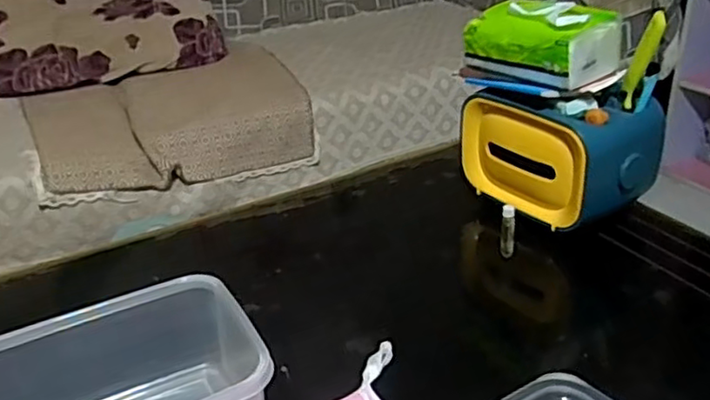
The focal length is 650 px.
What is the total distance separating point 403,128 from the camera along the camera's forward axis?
156.8 centimetres

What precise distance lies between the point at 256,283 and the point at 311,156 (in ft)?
2.516

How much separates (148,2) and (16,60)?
351 millimetres

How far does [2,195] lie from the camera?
1.143 meters

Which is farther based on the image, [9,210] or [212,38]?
[212,38]

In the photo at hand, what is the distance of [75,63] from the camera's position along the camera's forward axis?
5.033 feet

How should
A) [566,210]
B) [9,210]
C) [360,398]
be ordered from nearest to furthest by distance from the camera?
[360,398]
[566,210]
[9,210]

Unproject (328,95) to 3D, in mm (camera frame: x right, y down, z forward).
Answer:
(-59, -235, 1466)

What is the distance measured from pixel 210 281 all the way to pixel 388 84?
1.066 meters

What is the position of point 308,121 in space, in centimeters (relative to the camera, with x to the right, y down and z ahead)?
(-10.2, -17.2, 142.9)

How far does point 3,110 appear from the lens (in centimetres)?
141.9

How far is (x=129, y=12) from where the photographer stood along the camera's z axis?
1644mm

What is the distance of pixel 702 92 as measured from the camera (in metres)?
2.298

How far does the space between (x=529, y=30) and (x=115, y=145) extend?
2.850 feet

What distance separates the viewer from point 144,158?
4.088 ft

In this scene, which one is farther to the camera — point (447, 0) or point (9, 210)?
point (447, 0)

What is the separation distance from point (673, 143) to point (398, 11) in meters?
1.155

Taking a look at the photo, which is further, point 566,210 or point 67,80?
point 67,80

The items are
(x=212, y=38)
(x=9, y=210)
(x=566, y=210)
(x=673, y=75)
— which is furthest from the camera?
(x=673, y=75)

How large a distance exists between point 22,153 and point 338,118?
0.644m

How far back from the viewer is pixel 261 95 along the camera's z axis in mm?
1460

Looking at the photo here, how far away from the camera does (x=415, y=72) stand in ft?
5.142

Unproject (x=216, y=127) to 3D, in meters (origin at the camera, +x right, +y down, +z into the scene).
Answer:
(-0.282, -0.147, 1.329)
